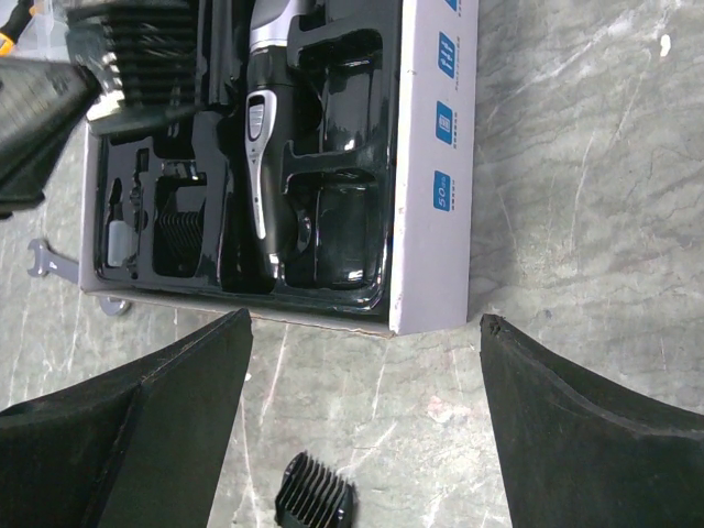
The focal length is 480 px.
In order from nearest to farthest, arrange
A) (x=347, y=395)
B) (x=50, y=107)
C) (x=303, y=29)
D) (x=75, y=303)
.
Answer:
(x=50, y=107) < (x=303, y=29) < (x=347, y=395) < (x=75, y=303)

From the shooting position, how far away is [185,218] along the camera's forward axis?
288 millimetres

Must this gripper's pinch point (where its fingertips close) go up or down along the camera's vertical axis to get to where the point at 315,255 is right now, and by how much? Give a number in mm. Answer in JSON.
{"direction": "up", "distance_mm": 22}

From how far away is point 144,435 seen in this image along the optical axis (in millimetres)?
87

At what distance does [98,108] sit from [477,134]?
6.71 inches

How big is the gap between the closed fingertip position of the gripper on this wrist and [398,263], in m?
0.038

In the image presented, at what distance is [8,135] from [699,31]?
0.272 metres

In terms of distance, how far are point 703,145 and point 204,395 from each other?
7.45 inches

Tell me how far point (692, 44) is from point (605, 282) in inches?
3.76

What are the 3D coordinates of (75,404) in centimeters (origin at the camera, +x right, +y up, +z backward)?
(-4.4, -2.3, -7.9)

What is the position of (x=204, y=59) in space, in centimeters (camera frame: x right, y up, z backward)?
(-8.5, 11.7, -27.8)

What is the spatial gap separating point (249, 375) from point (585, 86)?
25.9 cm

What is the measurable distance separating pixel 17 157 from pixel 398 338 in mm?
189

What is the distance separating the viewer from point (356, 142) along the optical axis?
0.209 metres

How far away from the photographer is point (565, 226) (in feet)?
0.651

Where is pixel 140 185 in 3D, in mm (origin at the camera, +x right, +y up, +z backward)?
(-137, 51, -318)

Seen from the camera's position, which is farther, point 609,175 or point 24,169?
point 24,169

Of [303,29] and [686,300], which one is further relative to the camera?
[303,29]

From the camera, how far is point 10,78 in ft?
0.640

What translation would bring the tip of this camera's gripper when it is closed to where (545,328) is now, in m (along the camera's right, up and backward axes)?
(0.081, -0.010, -0.053)

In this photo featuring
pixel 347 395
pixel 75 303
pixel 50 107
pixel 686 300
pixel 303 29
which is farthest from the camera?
pixel 75 303

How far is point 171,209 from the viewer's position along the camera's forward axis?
301 mm

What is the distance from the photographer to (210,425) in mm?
118

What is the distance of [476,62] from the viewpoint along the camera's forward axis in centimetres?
22.6

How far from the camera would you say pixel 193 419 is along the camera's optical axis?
0.351 feet

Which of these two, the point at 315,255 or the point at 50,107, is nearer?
the point at 50,107

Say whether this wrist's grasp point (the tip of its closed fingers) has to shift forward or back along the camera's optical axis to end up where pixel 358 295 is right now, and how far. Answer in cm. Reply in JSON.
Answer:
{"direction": "forward", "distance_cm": 5.2}
